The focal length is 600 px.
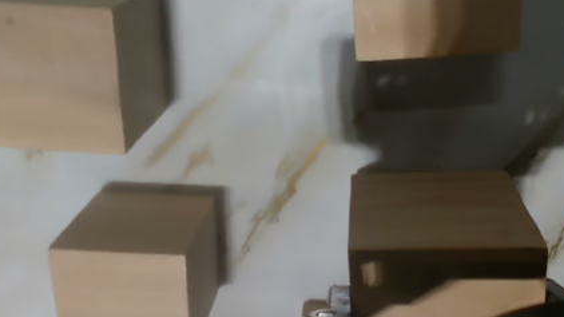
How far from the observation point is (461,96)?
0.281 meters

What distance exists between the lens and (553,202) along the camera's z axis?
0.970 feet

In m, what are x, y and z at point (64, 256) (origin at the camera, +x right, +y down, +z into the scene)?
(-0.094, 0.042, 0.273)

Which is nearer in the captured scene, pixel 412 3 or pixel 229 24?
pixel 412 3

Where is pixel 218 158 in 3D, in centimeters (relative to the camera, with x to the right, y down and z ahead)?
(-3.2, 0.0, 31.0)

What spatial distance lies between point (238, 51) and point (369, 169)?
0.087 m

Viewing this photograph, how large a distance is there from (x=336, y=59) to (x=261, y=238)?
0.345ft

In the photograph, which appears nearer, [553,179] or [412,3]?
[412,3]

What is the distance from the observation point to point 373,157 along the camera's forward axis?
29.9 centimetres

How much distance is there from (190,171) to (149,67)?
0.211 ft

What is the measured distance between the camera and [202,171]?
0.314m

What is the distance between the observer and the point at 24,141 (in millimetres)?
255

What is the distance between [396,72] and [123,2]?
12.3cm

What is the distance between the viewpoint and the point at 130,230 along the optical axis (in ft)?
0.941

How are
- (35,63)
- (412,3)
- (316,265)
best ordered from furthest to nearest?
(316,265)
(35,63)
(412,3)

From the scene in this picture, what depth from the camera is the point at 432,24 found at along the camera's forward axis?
0.216 metres

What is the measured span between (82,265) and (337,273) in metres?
0.130

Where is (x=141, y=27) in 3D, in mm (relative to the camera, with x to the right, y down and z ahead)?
(-59, -55, 260)

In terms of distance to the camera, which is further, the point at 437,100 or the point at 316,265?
the point at 316,265

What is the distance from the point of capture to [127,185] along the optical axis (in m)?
0.322

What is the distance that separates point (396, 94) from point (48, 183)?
18.6 cm

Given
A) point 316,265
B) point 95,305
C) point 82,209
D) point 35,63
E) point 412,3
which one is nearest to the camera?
point 412,3

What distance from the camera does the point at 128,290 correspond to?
0.907 feet
